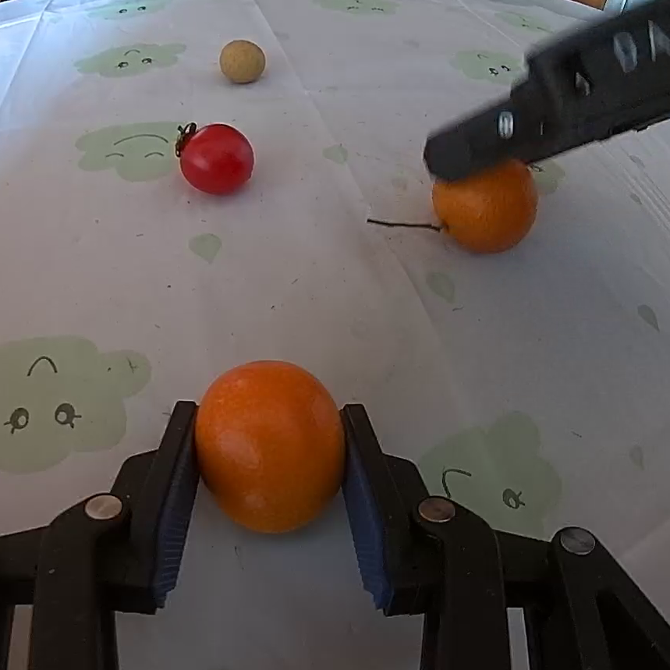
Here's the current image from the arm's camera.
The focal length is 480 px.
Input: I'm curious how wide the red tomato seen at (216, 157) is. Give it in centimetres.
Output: 2.8 centimetres.
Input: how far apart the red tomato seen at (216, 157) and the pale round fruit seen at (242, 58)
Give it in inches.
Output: 3.7 inches.
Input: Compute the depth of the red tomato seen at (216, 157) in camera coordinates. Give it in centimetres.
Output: 17.4 centimetres.
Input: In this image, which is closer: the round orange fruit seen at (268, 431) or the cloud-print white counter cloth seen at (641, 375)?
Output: The round orange fruit.
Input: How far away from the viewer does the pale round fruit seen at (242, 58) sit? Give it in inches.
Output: 9.2 inches.
